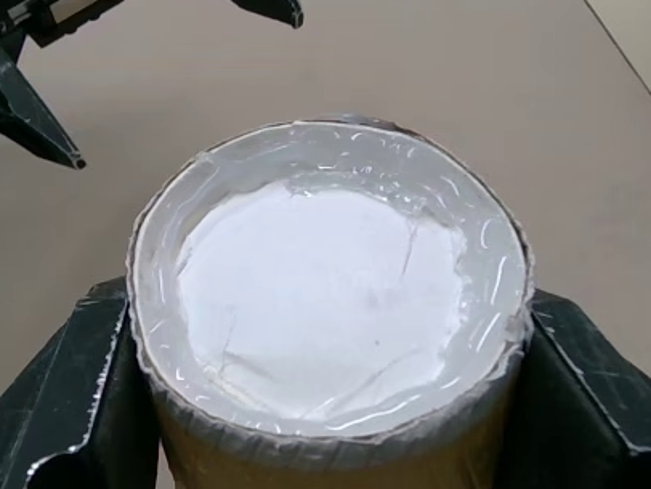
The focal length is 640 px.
In terms of distance from the camera, by what margin does the surface at x=363, y=278 exceed the surface at x=84, y=459?

2.2 cm

Estimate the distance from the camera to the surface at x=321, y=359.

7.4 cm

How much distance separates the camera from the surface at x=135, y=327?

7.4 cm

Checking: how far is the surface at x=201, y=385 from my camera right now?

6.9 cm

Distance of the surface at x=26, y=380 relative to the surface at x=125, y=340?

1.4 cm

What's the distance between the surface at x=321, y=359 and the surface at x=135, y=327?

2.2 cm

